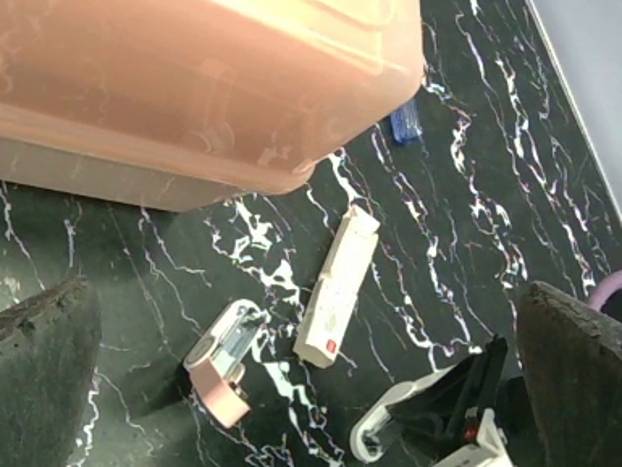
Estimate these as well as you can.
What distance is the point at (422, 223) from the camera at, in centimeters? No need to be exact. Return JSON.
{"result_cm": 59}
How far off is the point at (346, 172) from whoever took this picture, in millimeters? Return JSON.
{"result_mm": 552}
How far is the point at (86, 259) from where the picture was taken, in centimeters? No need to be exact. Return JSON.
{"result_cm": 40}
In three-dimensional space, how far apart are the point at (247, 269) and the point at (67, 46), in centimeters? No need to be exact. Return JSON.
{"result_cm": 25}
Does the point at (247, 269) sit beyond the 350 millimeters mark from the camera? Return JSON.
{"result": true}
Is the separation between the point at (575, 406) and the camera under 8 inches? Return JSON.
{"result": true}
